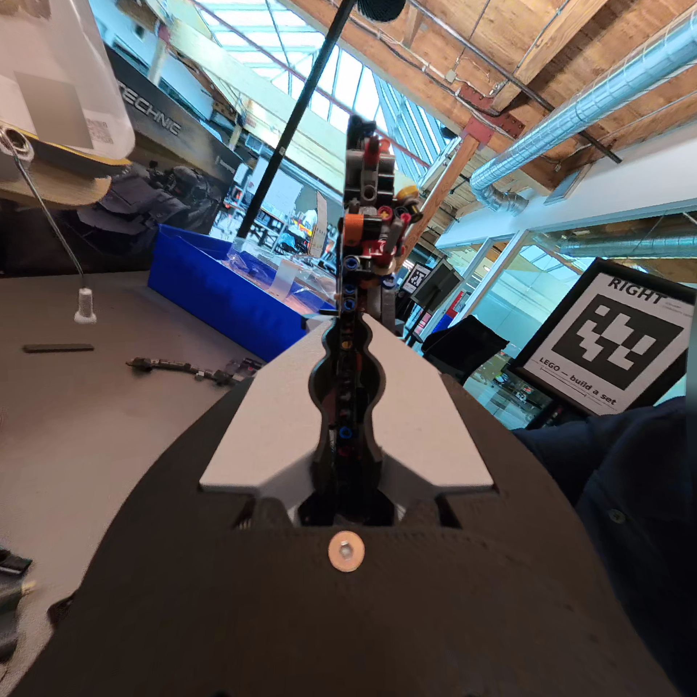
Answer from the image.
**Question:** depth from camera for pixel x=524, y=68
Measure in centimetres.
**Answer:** 276.1 cm

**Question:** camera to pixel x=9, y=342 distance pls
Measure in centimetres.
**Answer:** 25.4 cm

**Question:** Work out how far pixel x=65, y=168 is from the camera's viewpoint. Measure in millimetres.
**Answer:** 174 mm

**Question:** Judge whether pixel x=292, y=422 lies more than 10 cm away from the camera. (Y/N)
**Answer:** N

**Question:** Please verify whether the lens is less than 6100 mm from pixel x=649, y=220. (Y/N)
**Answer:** Y

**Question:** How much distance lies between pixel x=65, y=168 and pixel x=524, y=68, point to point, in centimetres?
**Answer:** 406.1 cm

